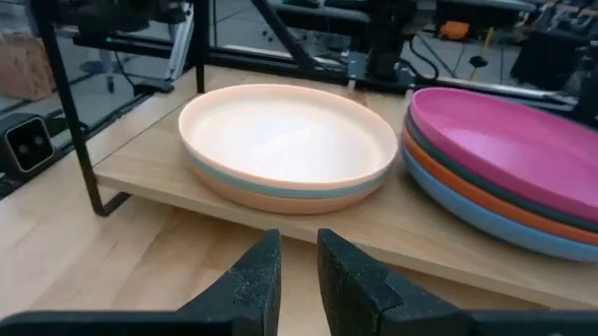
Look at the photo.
distance from fingertips to the magenta plate seen at x=516, y=148? (Unit: millimetres)
The magenta plate seen at x=516, y=148 is 278 mm away.

